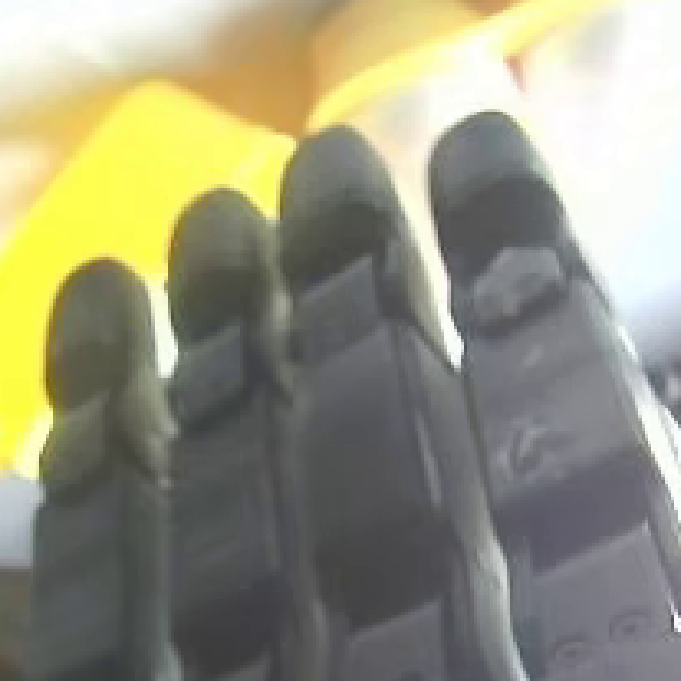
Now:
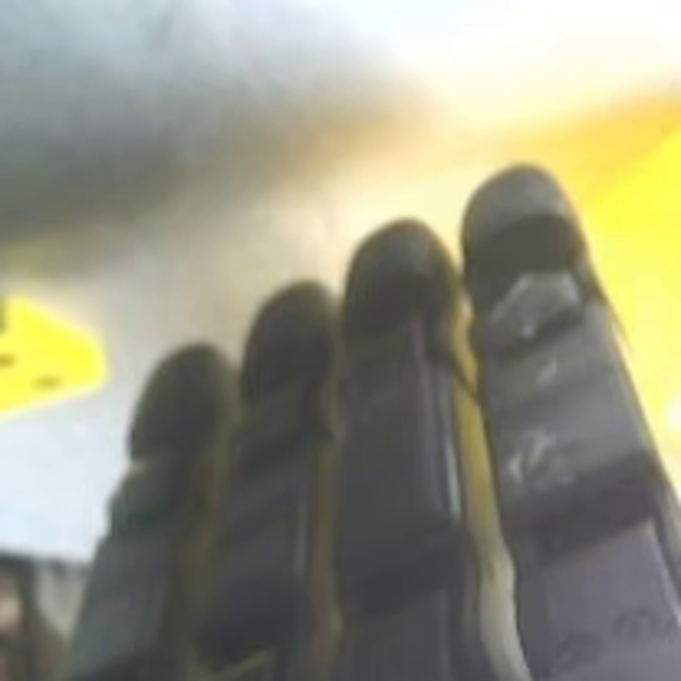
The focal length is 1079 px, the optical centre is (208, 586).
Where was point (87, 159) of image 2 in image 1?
out of view
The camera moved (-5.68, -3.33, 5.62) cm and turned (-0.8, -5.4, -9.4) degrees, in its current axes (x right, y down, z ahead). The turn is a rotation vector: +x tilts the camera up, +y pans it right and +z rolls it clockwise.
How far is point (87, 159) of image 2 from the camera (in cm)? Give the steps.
In image 1: out of view, so can't triangulate
Depth by eye ≈ 16.1 cm
